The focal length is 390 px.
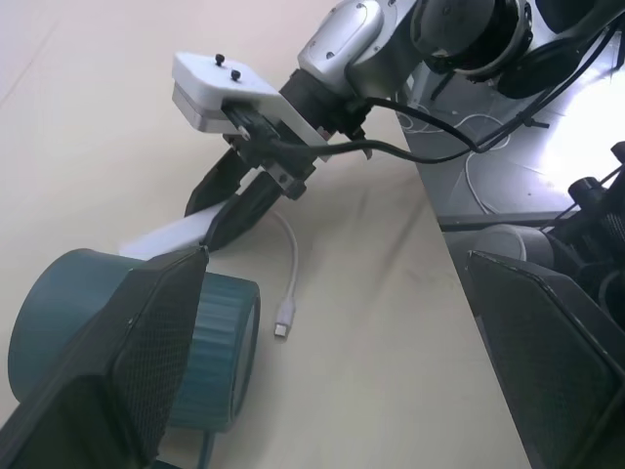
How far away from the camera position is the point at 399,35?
0.243 m

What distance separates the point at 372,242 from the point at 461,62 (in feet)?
0.470

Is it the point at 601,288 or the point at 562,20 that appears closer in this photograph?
the point at 562,20

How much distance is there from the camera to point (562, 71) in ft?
0.863

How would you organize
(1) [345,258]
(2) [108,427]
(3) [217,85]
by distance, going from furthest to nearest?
(1) [345,258]
(3) [217,85]
(2) [108,427]

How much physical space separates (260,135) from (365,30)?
102mm

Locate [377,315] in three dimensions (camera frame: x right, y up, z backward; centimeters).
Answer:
(4.6, -5.5, -27.1)

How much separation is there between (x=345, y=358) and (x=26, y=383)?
0.171 meters

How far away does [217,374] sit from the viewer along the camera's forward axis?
0.183 meters

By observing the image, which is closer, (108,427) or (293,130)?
(108,427)

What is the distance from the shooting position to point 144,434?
65mm

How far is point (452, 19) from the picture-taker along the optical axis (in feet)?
0.760

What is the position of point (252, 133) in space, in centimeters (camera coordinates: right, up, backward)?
(-3.3, 5.7, -21.2)

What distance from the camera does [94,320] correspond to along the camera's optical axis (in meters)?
0.063

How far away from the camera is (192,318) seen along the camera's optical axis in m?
0.091

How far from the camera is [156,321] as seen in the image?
0.225 feet

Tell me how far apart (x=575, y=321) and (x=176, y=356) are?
0.074 meters

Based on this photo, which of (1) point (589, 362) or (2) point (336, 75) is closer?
(1) point (589, 362)

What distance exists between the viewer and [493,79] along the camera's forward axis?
27.4 cm

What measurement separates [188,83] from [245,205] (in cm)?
8.6

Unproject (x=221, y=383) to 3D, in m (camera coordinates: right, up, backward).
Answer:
(-0.043, -0.070, -0.182)

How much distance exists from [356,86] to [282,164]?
79mm

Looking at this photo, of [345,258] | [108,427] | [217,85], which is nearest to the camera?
[108,427]
